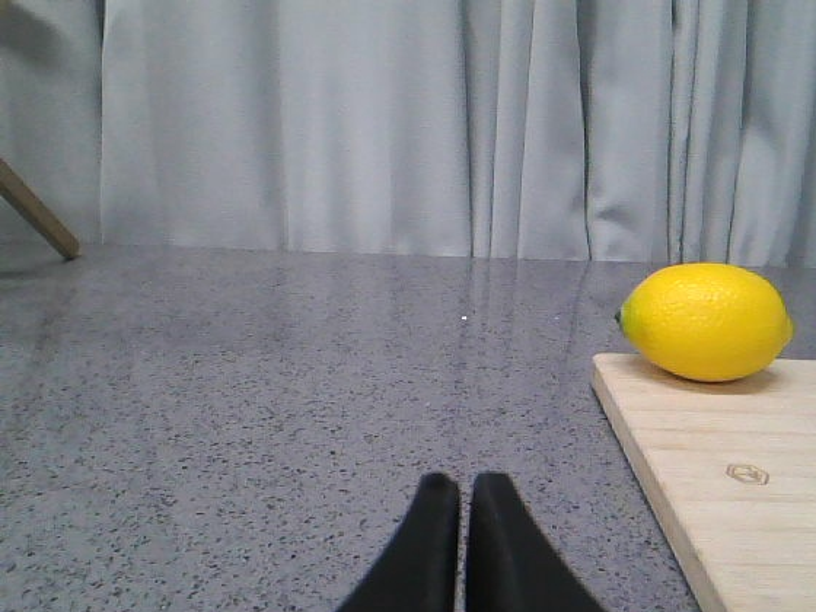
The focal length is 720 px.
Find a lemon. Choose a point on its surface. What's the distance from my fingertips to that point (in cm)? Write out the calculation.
Where the fingertips would meet: at (464, 524), depth ≈ 11.6 cm
Lemon: at (708, 321), depth ≈ 36.7 cm
Forward = object depth − fingertip depth = 36.7 − 11.6 = 25.1 cm
Right of the fingertips ≈ 12.4 cm
Down from the fingertips ≈ -3.3 cm
Straight-line distance = √(forward² + right² + down²) = √(25.1² + 12.4² + (-3.3)²) = 28.2 cm
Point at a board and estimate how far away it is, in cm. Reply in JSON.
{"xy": [787, 494], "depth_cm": 29.3}
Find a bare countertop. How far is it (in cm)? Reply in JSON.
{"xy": [292, 410], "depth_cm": 38.6}
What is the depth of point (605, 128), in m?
0.709
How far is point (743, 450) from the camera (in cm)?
32.6
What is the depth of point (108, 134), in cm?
67.6
